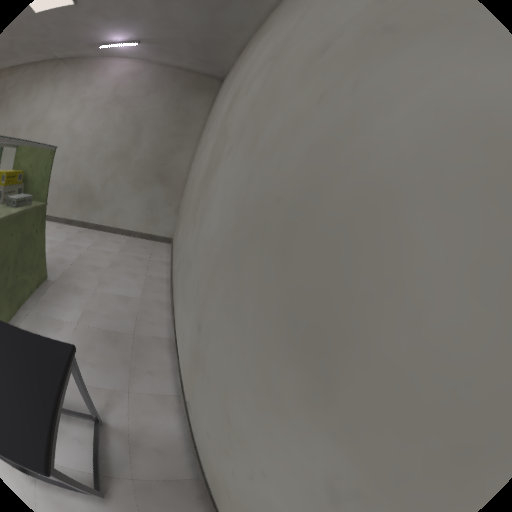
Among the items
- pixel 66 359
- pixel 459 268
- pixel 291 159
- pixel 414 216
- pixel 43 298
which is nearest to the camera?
pixel 459 268

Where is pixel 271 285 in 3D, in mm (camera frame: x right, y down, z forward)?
(20, 38, 260)

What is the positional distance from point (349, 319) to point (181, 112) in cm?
308.0

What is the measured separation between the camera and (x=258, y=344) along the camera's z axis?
0.262m

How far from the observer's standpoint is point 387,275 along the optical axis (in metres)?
0.124

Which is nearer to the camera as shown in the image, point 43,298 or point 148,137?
point 43,298

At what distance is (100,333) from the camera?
88.5cm

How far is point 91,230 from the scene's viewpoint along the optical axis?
2.213 metres

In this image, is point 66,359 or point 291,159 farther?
point 66,359

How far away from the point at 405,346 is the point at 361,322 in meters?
0.041

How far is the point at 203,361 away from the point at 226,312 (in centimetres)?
21.9

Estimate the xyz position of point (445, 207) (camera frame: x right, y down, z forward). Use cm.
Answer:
(12.0, -3.1, 8.7)

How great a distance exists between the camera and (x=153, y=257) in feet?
7.101

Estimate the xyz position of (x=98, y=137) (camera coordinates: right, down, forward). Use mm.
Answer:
(-2144, -1613, 1858)

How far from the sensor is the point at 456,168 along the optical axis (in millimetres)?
77

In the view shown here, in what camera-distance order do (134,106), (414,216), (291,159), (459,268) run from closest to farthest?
(459,268) → (414,216) → (291,159) → (134,106)

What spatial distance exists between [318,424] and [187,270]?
2.909 feet

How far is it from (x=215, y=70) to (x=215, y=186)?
2.635 metres

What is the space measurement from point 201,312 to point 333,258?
0.484m

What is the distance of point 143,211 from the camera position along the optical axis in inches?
98.67

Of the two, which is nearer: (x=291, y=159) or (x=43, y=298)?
(x=291, y=159)

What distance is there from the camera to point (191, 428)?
552 millimetres

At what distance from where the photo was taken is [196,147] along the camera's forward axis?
247.0cm
